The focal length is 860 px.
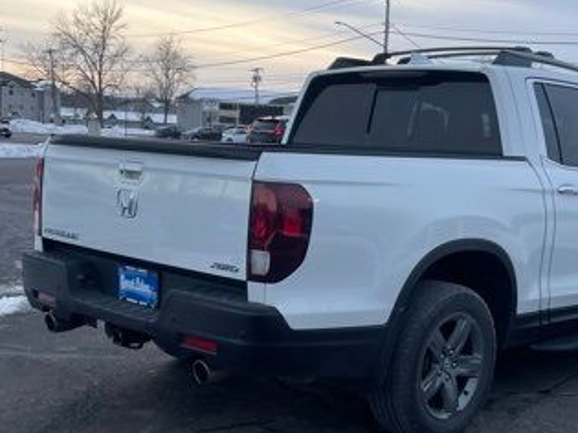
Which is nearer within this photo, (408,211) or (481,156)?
(408,211)

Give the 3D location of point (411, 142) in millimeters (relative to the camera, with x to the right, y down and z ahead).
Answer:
(756, -455, 5246)

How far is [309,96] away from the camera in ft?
19.6

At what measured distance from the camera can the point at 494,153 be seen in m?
4.88

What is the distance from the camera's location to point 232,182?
3.74 meters

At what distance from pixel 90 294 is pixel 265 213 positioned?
1.33 metres

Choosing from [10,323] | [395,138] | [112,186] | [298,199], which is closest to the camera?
[298,199]

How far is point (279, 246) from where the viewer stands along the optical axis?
143 inches

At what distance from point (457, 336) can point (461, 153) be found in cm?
110

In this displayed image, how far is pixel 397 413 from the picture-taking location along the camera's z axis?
4114 mm

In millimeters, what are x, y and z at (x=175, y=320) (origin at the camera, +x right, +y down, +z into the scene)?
(-504, 464, 3868)

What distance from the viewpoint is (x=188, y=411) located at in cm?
483

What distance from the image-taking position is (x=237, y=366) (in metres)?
3.68

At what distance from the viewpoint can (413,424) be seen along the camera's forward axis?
4.18 meters

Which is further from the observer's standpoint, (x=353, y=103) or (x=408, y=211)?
(x=353, y=103)

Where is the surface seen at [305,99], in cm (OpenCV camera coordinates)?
(12, -81, 600)

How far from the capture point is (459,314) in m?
4.35

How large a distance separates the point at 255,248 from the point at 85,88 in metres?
73.3

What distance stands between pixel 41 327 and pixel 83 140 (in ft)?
8.43

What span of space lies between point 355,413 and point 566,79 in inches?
96.6

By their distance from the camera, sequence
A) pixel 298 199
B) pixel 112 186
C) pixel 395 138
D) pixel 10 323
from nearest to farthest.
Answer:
1. pixel 298 199
2. pixel 112 186
3. pixel 395 138
4. pixel 10 323

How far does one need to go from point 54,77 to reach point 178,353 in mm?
79105

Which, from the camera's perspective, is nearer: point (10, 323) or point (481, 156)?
point (481, 156)
